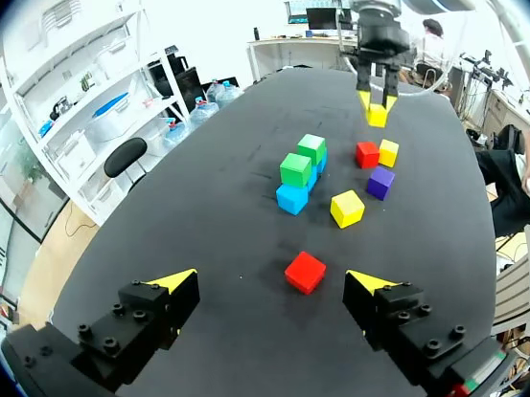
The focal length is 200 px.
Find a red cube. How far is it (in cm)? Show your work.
Position in the image: (306, 272)
Edges: (295, 287), (315, 257)
Size in the image = √((315 − 295)² + (287 − 257)²) = 36 px
Actual size ≈ 3.5 cm
Depth = focal length × actual size ÷ size in the image = 200 × 3.5 ÷ 36 = 19.4 cm
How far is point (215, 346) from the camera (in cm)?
16.9
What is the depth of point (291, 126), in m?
0.407
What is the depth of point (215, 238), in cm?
26.1
